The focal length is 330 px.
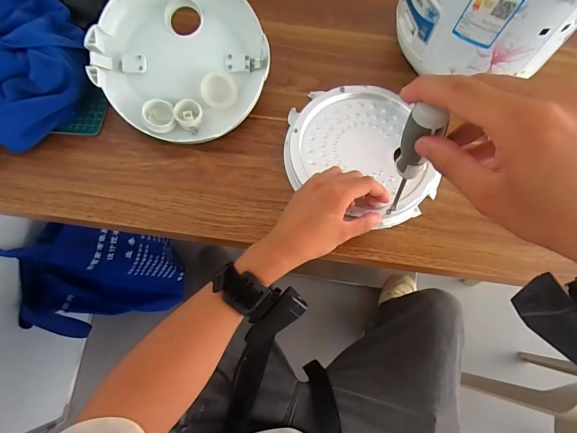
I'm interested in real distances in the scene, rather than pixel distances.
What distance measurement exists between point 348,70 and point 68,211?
0.419m

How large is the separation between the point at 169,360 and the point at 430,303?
454 millimetres

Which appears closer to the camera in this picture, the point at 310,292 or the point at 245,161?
the point at 245,161

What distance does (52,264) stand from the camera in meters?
0.775

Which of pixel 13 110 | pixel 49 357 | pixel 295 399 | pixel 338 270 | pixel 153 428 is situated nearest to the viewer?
pixel 153 428

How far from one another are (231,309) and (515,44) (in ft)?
1.352

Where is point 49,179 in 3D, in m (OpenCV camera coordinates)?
(-0.297, -0.044, 0.417)

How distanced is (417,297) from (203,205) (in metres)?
0.428

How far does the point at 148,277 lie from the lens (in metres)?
0.943

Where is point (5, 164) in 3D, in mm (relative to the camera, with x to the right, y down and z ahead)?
(-361, -66, 433)

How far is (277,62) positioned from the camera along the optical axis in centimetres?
48.2

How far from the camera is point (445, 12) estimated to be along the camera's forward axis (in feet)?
1.202

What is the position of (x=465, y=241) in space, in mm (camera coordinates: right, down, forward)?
(218, 31, 395)

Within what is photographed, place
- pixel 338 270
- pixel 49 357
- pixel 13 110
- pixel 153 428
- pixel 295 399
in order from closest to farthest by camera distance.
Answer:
1. pixel 153 428
2. pixel 13 110
3. pixel 295 399
4. pixel 49 357
5. pixel 338 270

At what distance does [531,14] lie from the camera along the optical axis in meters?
0.327

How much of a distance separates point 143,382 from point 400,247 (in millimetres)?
303

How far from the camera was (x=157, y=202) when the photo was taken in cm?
41.1

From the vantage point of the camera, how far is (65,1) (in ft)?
1.502

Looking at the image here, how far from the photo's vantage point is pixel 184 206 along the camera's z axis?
0.411 metres

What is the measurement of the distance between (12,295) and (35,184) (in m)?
0.651

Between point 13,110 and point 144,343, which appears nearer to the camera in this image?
point 144,343

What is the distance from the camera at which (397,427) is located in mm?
449
